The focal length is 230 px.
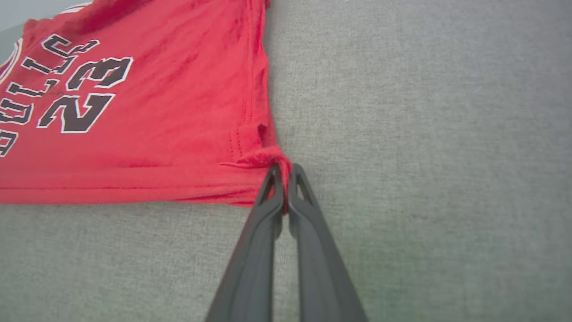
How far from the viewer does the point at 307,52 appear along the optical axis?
19.0 centimetres

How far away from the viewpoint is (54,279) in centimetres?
14.5

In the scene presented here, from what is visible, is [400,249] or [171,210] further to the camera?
[171,210]

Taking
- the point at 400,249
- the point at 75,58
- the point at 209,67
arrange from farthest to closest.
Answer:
the point at 75,58
the point at 209,67
the point at 400,249

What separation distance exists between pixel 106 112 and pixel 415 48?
256 millimetres

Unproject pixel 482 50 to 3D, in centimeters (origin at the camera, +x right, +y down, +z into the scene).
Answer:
(14.9, -8.4, 16.7)

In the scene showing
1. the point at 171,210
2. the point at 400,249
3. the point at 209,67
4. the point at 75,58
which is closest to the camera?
the point at 400,249

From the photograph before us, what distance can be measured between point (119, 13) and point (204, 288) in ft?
1.029

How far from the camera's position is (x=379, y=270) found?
0.118 meters

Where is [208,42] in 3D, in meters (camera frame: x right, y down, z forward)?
(-0.069, -0.105, 0.199)

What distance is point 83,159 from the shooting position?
0.167 m

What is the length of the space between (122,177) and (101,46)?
178mm

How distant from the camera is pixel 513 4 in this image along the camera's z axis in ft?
0.618

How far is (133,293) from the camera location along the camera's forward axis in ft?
0.436

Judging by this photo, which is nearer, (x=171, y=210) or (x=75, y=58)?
(x=171, y=210)

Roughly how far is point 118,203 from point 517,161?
0.833 ft

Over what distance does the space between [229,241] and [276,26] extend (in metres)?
0.195

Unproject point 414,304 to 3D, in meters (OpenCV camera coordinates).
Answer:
(0.063, 0.070, 0.110)

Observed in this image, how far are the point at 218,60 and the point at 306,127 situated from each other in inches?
3.91

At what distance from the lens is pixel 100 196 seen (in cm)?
15.2

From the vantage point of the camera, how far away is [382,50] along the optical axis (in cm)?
17.9

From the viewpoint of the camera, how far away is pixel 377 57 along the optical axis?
0.579 feet

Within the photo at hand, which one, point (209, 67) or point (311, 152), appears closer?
point (311, 152)
